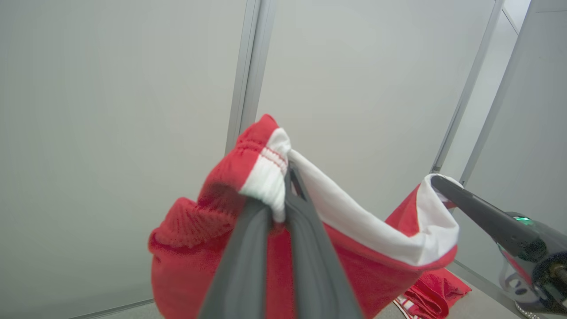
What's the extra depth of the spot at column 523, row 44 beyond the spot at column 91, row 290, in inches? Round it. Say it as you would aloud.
Twenty-two inches
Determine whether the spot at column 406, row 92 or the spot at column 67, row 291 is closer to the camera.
The spot at column 67, row 291
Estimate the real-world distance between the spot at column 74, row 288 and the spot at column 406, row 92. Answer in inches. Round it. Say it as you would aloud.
Forty-five inches
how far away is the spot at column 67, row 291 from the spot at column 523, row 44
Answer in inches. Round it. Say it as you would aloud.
Eighty inches
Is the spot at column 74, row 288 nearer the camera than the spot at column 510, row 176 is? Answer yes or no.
Yes
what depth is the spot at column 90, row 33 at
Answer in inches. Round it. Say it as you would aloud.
Fourteen inches
